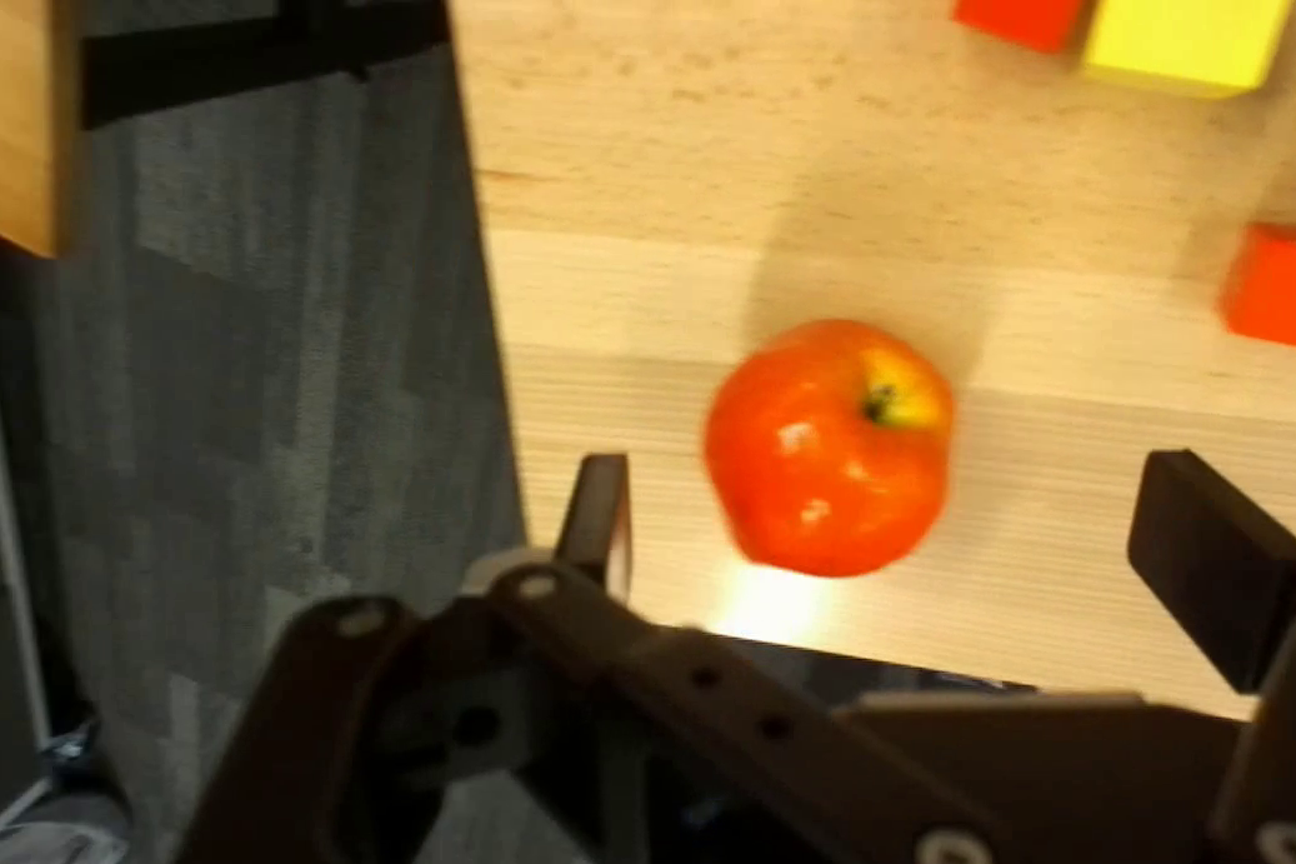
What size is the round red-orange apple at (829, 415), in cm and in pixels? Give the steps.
Real size: about 7.6 cm
Edge pixels: (817, 575), (837, 318)
Size in the image = sqrt((837 - 817)^2 + (575 - 318)^2) = 258 px
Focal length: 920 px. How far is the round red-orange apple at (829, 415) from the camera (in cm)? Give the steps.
Distance = focal length * real size / size in the image = 920 * 7.6 / 258 = 27.1 cm
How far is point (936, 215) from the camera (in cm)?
28.3
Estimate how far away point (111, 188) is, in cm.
140.4
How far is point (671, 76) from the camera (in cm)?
28.2
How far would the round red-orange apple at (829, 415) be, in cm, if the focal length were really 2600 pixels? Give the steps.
Distance = focal length * real size / size in the image = 2600 * 7.6 / 258 = 76.6 cm
